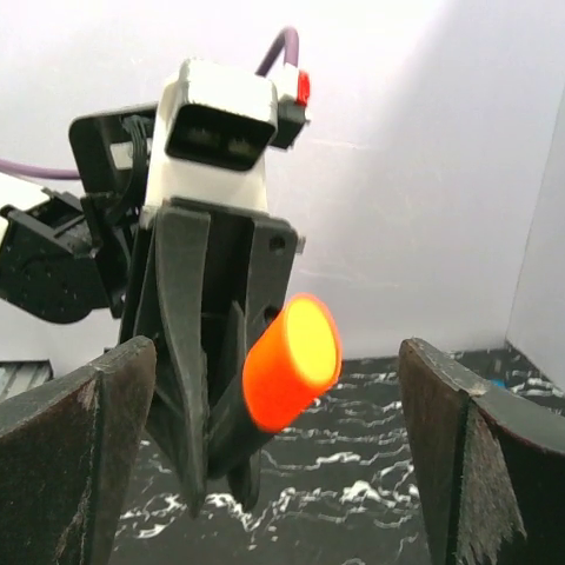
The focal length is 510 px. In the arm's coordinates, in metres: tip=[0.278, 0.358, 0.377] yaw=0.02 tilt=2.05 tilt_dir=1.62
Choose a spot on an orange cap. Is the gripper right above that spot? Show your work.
Orange cap: pixel (290, 359)
Going straight down, the gripper lands at: (270, 432)
Error right in the image ≈ 0.005 m
Error up in the image ≈ -0.023 m, after correcting for the viewing angle (in raw pixels, the point is above the landing spot)
Image right, in the arm's axes = (cos(yaw), sin(yaw)) = (cos(0.02), sin(0.02)) = (1.000, 0.020)
Image up, in the arm's axes = (-sin(yaw), cos(yaw)) = (-0.020, 1.000)
Move = error right * image right + error up * image up = 0.005 * (1.000, 0.020) + (-0.023) * (-0.020, 1.000) = (0.005, -0.023) m
New position = tip + move = (0.278, 0.358) + (0.005, -0.023) = (0.283, 0.335) m
Length of the move = sqrt(0.005^2 + (-0.023)^2) = 0.024 m
Lined up (within 0.02 m)? 0.024 >= 0.02, so no
